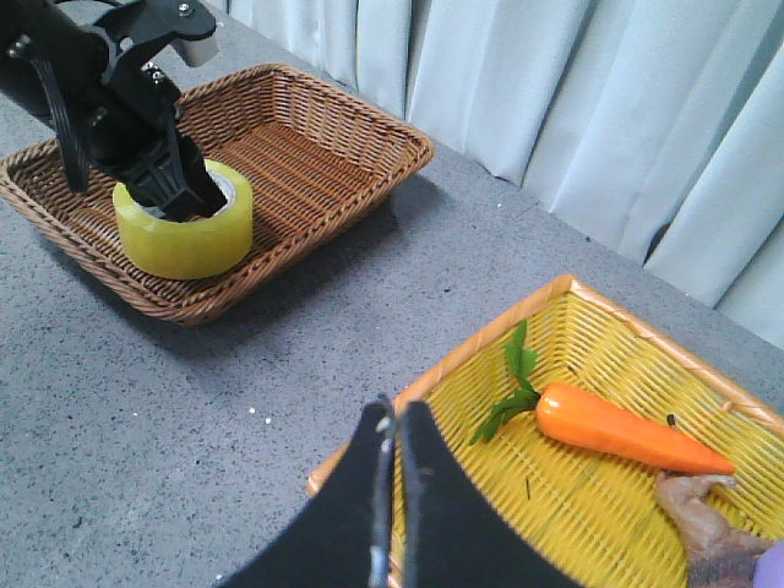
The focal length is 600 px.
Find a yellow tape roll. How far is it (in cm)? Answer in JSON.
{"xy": [200, 248], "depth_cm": 47.5}
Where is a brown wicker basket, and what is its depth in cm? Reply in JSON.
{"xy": [322, 156], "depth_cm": 65.9}
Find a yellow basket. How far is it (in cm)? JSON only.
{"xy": [581, 505], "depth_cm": 41.5}
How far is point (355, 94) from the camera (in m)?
0.785
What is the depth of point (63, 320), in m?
0.471
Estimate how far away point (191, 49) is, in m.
0.357
